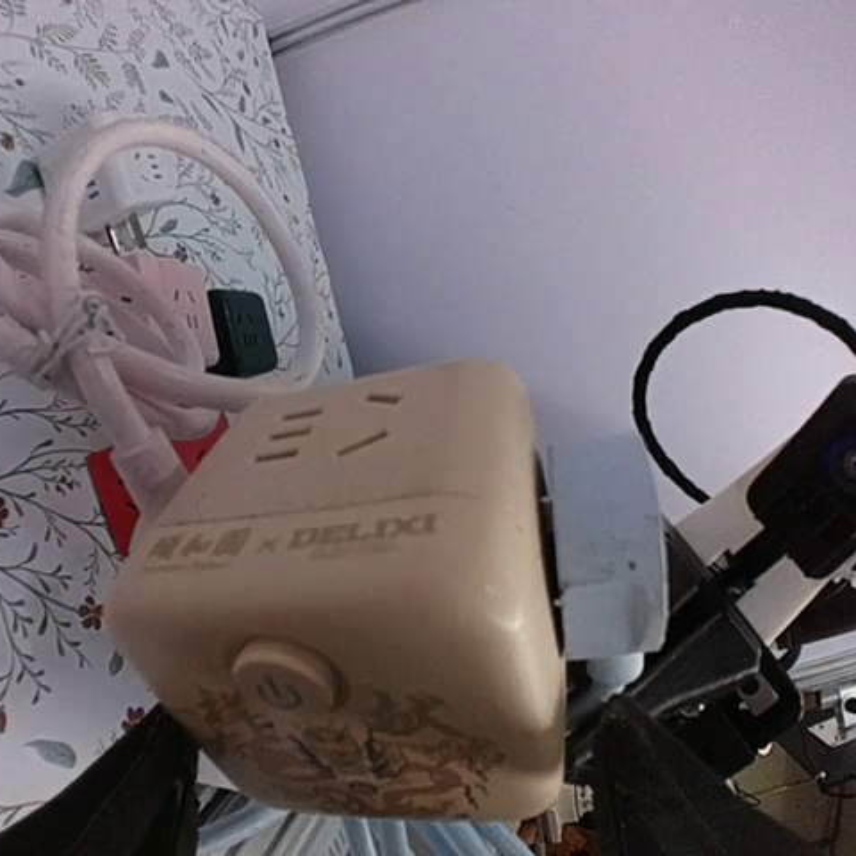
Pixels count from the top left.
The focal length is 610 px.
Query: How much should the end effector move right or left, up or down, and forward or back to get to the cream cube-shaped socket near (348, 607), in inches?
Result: It needs 0.2 in to the left, 1.7 in up and 0.6 in back.
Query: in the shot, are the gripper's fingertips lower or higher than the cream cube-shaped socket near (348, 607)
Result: The gripper's fingertips are lower in the shot.
